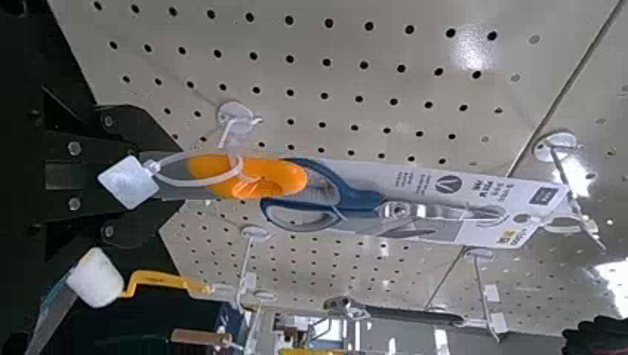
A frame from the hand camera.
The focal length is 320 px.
Between pixel (396, 80) and pixel (482, 315), the one that lies farther from the camera is pixel (482, 315).
The camera sees pixel (539, 204) at a depth of 22.0 centimetres.
distance from pixel (94, 266) to pixel (375, 126) is roughly 32.3 centimetres
From the viewpoint of this photo, pixel (375, 126) is 28.5 centimetres away.
Pixel (92, 262) lies at roughly 33.3 centimetres from the camera.
